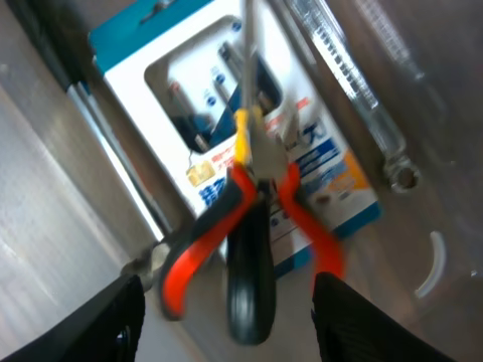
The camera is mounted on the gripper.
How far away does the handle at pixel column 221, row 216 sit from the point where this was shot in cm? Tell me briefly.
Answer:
12.1 centimeters from the camera.
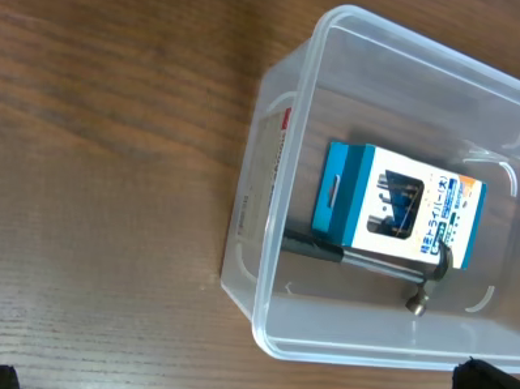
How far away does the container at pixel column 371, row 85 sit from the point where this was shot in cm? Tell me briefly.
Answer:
31.3 centimeters from the camera.
